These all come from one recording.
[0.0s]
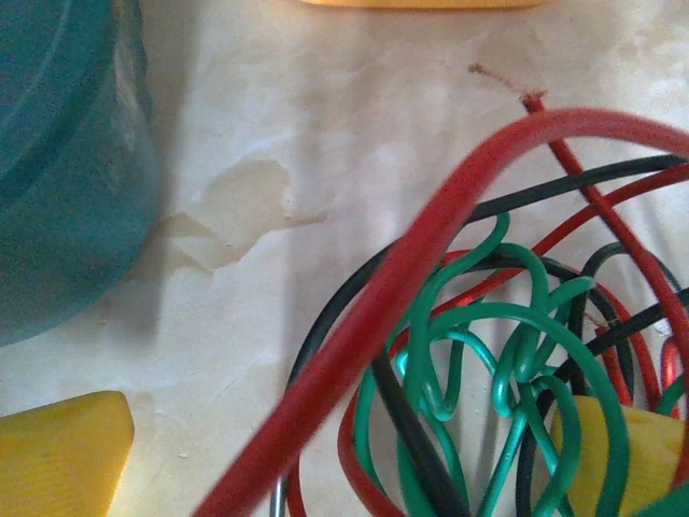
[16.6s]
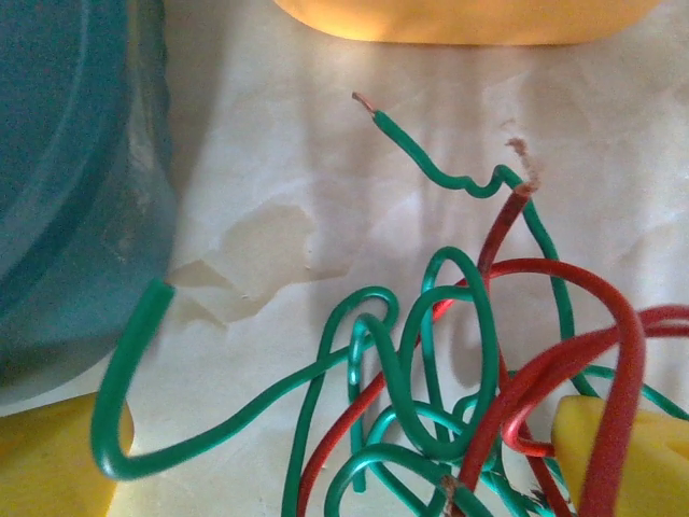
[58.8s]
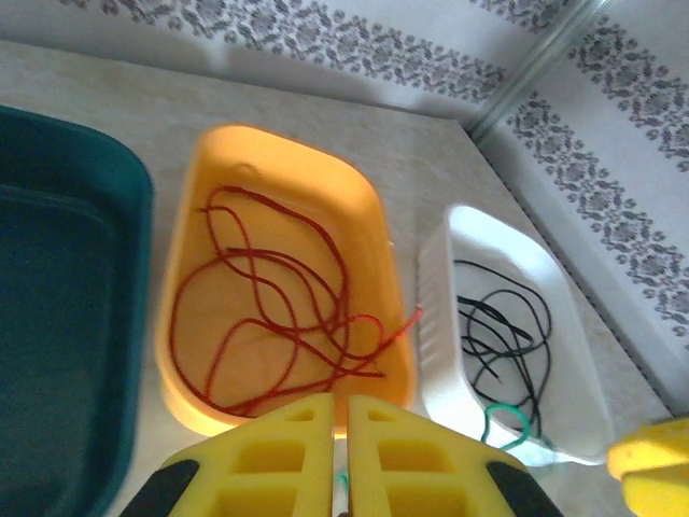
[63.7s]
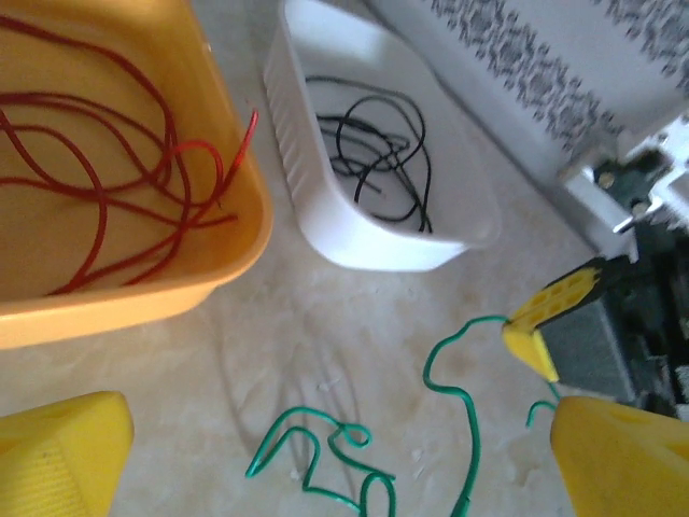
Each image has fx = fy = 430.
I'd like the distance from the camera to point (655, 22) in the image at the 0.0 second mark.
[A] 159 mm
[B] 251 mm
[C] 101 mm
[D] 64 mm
A
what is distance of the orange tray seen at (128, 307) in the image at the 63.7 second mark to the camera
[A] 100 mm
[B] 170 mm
B
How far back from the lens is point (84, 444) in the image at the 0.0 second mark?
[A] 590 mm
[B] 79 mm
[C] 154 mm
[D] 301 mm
B
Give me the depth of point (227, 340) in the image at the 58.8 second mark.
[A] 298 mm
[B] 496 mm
A
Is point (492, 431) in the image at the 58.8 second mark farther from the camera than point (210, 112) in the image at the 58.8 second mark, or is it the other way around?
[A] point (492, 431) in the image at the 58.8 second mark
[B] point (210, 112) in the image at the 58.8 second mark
B
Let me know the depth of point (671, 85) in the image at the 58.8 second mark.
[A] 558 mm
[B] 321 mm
A
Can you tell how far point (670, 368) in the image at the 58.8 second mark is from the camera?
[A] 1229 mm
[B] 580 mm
B
